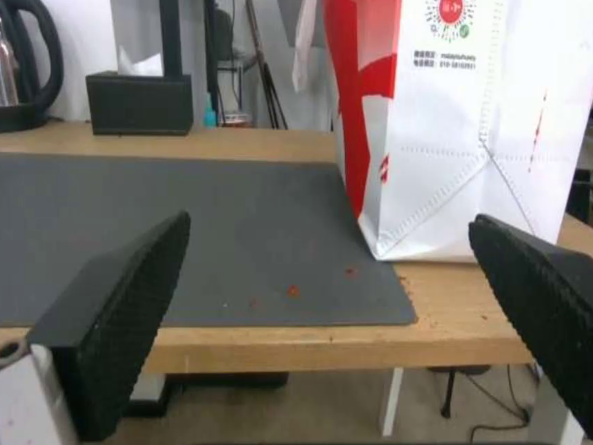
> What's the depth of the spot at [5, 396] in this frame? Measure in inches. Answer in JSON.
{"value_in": 2.4}
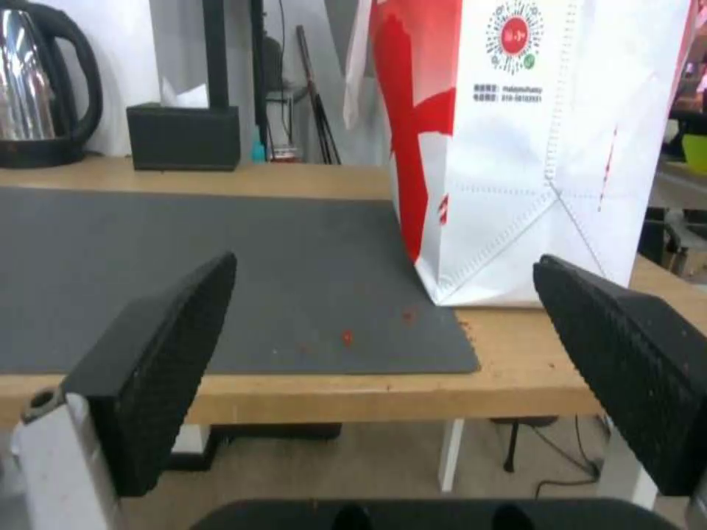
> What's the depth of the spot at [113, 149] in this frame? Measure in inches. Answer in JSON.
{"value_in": 32.9}
